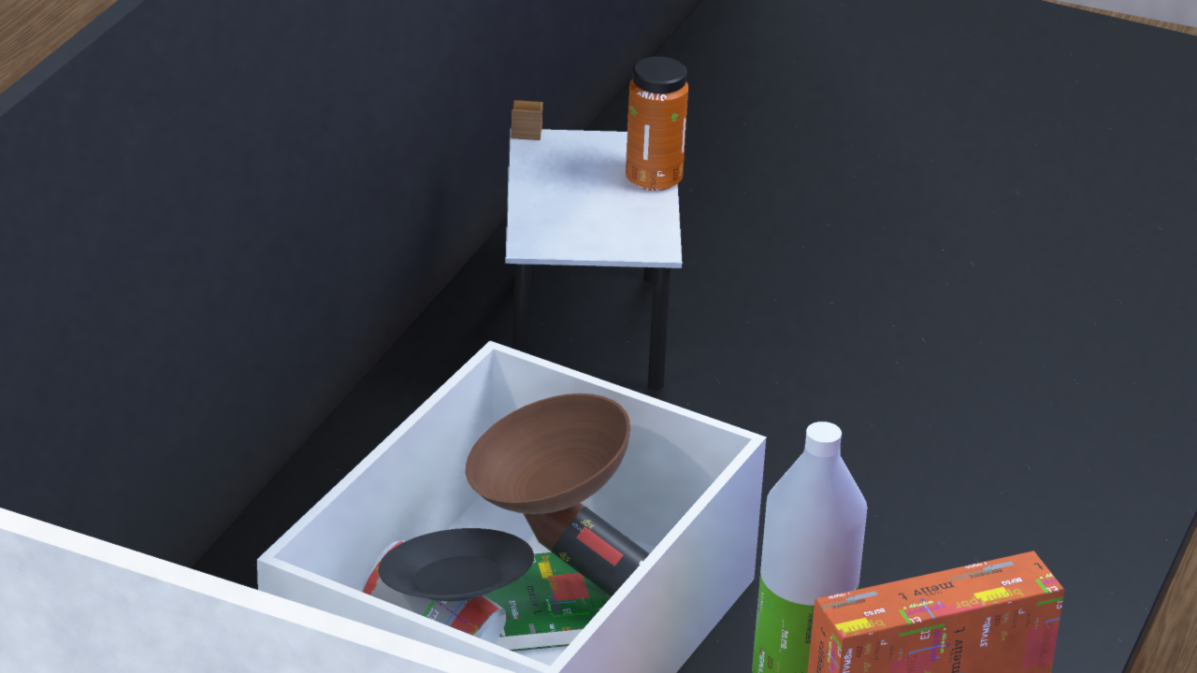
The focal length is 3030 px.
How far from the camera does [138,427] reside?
2817 mm

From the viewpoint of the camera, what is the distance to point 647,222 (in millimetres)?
3135

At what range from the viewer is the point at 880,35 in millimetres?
3848

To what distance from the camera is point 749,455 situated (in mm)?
2811

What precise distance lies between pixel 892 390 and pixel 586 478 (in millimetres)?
507

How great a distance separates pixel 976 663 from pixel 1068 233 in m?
1.10

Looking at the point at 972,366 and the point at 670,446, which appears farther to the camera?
the point at 972,366

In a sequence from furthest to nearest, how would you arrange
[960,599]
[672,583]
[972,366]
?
[972,366], [672,583], [960,599]

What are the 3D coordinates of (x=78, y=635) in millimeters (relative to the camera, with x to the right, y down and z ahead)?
(-379, 218, 2208)

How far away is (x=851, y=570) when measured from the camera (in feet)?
8.70

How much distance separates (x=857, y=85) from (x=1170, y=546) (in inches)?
36.90

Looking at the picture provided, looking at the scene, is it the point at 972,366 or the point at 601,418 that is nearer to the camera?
the point at 601,418

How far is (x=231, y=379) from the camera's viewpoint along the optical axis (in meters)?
2.98

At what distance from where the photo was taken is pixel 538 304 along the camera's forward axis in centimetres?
331.3

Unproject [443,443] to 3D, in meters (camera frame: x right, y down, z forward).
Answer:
(-0.148, 0.102, 2.904)

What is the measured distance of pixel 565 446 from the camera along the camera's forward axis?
2.86 m

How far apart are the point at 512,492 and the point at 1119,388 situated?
0.75m
